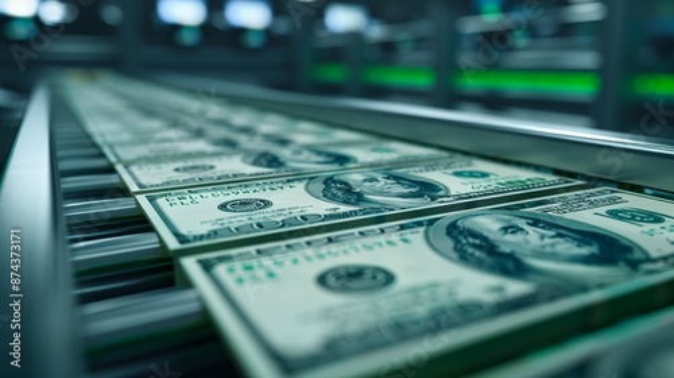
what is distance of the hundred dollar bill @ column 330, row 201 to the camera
Around 29.7 centimeters.
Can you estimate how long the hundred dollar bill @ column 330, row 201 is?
Around 14.5 centimeters.
